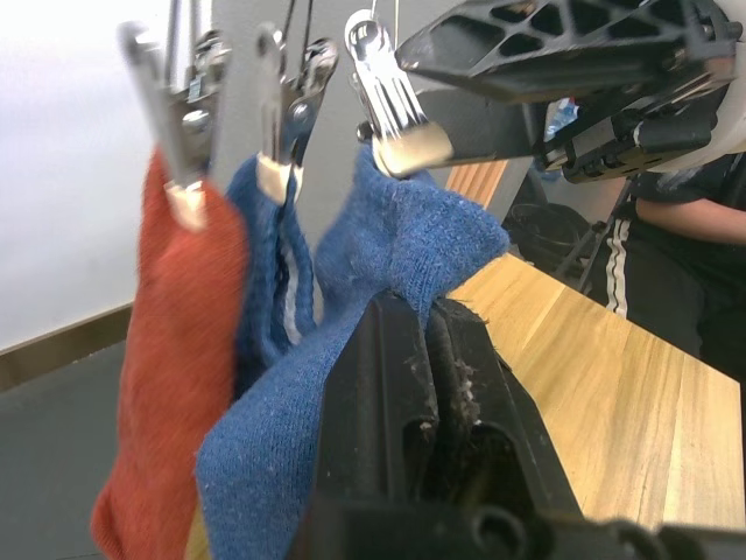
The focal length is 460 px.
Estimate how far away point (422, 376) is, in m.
0.07
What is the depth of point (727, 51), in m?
0.10
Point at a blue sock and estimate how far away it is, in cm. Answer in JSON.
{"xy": [410, 238], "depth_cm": 9.3}
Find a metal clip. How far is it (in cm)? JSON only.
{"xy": [410, 145], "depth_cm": 12.1}
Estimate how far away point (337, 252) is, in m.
0.12
